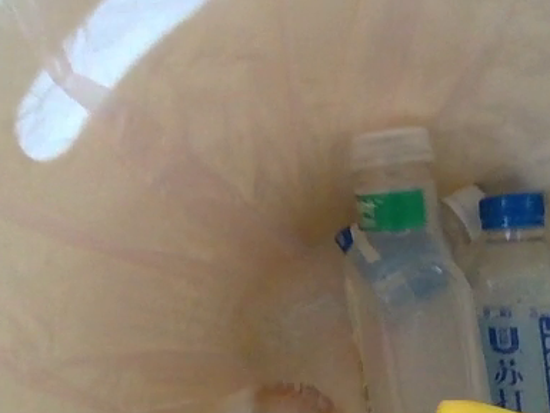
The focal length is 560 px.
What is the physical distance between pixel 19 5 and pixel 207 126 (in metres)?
0.104

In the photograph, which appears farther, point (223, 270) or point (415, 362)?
point (223, 270)

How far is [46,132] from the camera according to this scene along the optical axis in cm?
17.3

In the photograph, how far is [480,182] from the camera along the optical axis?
0.336 metres

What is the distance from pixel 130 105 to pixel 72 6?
4.6 cm

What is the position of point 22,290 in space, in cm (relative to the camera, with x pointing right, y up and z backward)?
(-8.3, -2.8, -17.6)

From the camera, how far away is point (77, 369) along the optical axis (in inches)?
7.93

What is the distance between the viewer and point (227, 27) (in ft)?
0.672

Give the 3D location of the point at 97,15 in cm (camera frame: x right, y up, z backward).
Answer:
(-5.4, 5.9, -16.7)

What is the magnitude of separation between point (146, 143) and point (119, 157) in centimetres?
1.4

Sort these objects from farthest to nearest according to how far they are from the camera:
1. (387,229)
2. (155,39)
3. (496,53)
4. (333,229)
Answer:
(333,229) → (387,229) → (496,53) → (155,39)

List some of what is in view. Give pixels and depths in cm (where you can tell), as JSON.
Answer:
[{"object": "green-labelled clear bottle", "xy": [395, 277]}, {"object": "blue-capped bottle", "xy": [530, 322], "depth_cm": 30.2}]

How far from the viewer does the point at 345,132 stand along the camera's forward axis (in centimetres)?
29.7

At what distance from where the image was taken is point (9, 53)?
0.494 feet

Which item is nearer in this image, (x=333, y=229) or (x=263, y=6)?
(x=263, y=6)

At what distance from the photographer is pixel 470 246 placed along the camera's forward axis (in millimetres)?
339

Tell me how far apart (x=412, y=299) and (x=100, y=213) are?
0.156 metres

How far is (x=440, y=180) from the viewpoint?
34.8 cm
